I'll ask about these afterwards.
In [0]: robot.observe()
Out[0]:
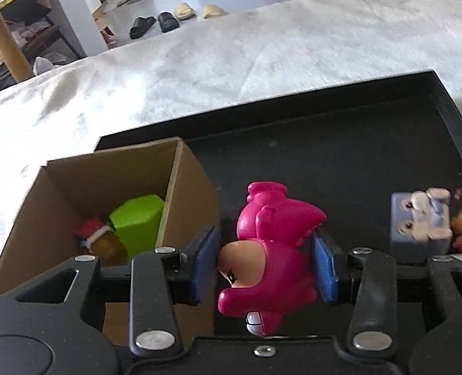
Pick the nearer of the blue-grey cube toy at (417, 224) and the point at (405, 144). blue-grey cube toy at (417, 224)
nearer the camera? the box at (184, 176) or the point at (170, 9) box at (184, 176)
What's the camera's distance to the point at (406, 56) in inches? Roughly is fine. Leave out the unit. 17
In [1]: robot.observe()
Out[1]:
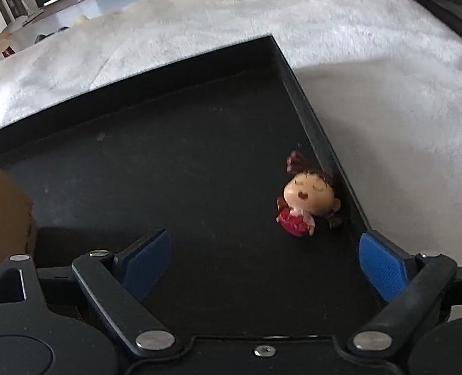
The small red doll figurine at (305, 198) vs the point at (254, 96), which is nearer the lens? small red doll figurine at (305, 198)
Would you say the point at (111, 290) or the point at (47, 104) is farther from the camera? point at (47, 104)
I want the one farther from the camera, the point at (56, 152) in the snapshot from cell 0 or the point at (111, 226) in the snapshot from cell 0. point at (56, 152) in the snapshot from cell 0
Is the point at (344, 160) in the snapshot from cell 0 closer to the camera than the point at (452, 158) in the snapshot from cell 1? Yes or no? No
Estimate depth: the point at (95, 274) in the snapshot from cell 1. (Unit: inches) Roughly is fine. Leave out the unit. 3
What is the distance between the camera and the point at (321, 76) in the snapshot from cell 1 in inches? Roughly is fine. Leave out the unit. 13
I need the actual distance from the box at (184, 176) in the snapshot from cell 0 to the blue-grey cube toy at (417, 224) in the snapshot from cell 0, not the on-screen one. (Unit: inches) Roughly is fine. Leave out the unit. 7
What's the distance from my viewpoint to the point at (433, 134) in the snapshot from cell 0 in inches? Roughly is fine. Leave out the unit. 13
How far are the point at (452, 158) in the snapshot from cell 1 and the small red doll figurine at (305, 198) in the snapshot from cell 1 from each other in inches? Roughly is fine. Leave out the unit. 4
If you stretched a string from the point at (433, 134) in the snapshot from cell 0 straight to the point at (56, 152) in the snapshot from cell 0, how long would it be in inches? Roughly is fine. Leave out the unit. 21
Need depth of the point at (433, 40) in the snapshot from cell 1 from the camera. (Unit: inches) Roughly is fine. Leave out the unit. 12
